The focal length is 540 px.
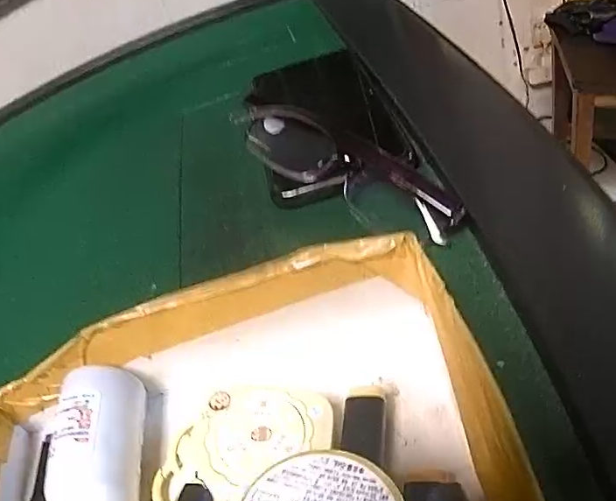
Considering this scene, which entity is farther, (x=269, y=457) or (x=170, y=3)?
(x=170, y=3)

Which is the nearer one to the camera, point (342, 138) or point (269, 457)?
point (269, 457)

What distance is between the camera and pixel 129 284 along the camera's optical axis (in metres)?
0.270

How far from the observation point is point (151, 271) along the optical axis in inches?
10.73

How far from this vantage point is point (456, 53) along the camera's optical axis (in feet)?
1.164

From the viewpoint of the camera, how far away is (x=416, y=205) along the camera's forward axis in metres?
0.246

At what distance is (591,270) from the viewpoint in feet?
0.657

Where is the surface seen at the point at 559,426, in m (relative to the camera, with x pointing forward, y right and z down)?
(0.159, 0.085, 0.056)

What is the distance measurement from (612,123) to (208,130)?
121.5 cm

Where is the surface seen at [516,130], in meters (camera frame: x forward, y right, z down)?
(0.275, 0.112, -0.069)

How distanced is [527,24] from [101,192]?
1357mm

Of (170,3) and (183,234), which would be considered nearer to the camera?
(183,234)

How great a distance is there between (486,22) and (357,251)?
4.500ft

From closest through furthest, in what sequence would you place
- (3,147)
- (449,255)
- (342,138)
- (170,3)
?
(449,255), (342,138), (3,147), (170,3)

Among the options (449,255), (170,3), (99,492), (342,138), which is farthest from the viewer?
(170,3)

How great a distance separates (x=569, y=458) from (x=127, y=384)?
6.08 inches

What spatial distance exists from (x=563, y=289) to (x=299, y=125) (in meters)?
0.160

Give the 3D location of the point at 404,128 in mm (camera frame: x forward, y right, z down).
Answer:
(287, 52, -68)

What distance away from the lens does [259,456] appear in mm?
155

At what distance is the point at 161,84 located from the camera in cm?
45.7

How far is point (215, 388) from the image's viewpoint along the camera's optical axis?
17.7 cm

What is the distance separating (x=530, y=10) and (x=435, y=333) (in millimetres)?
1435

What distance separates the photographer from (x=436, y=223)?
0.229 meters
